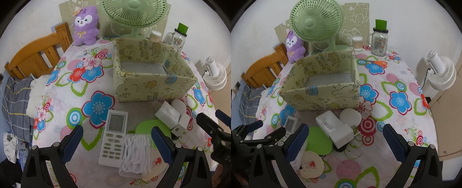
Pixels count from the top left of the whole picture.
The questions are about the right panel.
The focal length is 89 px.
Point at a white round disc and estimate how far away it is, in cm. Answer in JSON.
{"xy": [350, 117], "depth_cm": 21.6}
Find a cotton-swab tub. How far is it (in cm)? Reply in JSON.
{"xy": [358, 43], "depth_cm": 39.4}
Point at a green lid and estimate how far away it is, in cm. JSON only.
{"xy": [319, 142], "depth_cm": 19.3}
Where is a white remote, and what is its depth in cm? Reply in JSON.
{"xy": [289, 125], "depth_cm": 21.3}
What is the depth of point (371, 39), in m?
0.43
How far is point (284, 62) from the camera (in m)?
0.51
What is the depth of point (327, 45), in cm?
47.9
